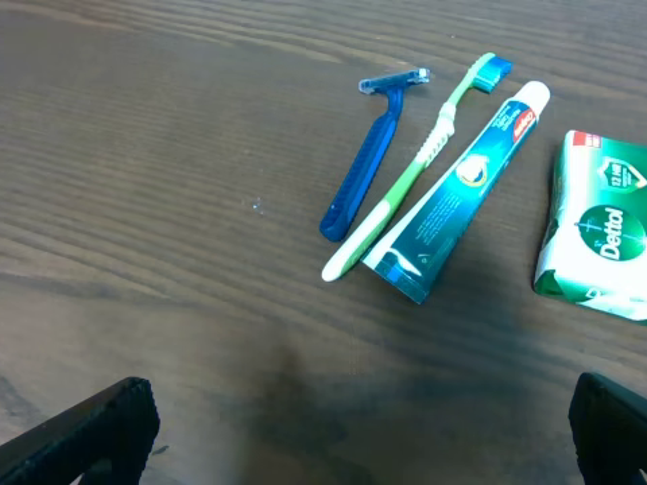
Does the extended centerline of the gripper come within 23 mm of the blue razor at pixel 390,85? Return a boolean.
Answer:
False
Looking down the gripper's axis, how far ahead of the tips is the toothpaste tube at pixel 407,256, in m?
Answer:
Around 0.11 m
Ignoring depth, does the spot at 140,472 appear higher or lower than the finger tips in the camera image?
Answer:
Lower
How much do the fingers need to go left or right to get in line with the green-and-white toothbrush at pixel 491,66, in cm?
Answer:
Right 9 cm
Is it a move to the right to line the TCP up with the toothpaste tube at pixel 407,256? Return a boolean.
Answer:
True
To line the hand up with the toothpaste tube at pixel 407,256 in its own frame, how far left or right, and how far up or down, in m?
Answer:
Right 0.03 m, down 0.02 m
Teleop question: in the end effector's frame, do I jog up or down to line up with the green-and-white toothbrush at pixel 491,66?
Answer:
Up
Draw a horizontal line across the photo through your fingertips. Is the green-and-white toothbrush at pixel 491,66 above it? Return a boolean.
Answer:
True
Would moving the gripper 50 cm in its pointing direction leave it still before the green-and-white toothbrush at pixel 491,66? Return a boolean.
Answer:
False
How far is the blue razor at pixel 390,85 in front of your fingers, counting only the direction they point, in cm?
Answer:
Around 21 cm
